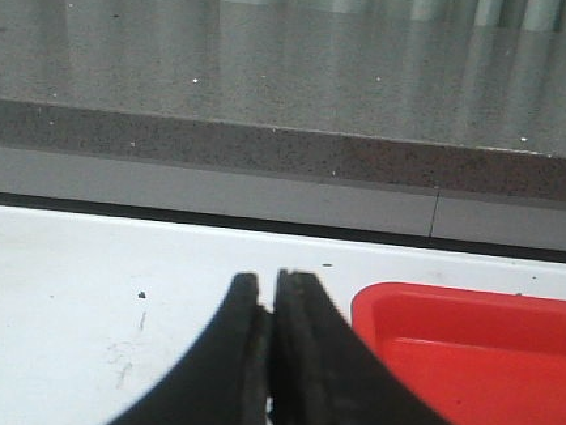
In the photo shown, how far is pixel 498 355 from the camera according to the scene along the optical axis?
0.429 metres

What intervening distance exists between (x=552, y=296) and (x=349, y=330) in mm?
459

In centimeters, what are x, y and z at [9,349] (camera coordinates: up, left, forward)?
(-8.3, 16.5, 39.6)

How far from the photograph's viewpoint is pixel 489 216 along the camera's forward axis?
55.0cm

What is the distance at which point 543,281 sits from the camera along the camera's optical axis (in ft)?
1.729

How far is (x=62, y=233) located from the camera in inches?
20.72

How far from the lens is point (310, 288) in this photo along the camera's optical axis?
0.113 m

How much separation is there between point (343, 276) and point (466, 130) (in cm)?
17.3

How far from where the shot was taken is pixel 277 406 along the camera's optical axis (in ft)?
0.352

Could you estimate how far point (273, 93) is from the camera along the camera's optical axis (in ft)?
1.999

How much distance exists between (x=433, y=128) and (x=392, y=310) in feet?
0.630

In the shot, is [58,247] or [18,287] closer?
[18,287]

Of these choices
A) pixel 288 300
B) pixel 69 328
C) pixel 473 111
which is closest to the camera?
pixel 288 300

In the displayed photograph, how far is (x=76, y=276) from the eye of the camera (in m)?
0.473

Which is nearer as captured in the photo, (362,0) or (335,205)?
(335,205)

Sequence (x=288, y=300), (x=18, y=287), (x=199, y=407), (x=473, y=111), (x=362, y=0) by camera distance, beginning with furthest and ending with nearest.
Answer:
(x=362, y=0) → (x=473, y=111) → (x=18, y=287) → (x=288, y=300) → (x=199, y=407)

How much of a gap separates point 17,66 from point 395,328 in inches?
17.24

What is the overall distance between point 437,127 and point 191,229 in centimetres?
23.1

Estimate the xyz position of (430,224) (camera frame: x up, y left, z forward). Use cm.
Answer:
(-1.0, -12.8, 55.8)

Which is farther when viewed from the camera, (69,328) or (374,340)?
(69,328)

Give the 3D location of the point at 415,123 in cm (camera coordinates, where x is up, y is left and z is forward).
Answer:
(7.8, -11.6, 55.8)

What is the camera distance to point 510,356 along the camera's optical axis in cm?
42.8

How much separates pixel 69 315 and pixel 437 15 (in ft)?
3.010
